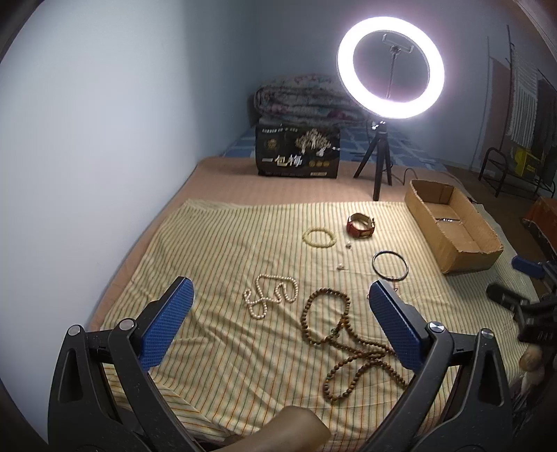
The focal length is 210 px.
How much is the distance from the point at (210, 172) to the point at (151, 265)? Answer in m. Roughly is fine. It's about 0.38 m.
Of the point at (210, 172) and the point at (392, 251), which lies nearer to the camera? Pretty sure it's the point at (392, 251).
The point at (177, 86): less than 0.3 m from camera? no
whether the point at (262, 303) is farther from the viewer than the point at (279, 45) no
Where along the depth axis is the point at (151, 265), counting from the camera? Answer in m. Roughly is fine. That's 0.35 m.
